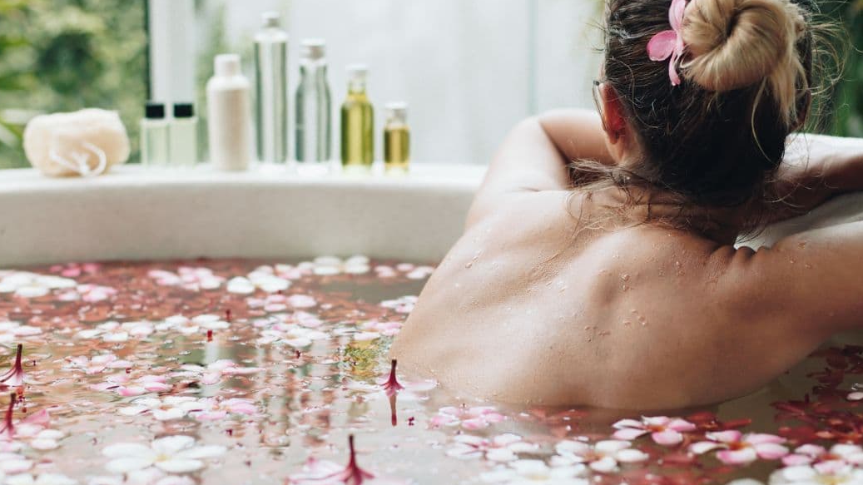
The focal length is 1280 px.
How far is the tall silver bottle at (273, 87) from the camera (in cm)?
244.5
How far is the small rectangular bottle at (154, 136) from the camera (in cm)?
243.4
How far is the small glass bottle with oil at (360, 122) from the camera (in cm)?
240.2
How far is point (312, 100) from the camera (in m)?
2.41
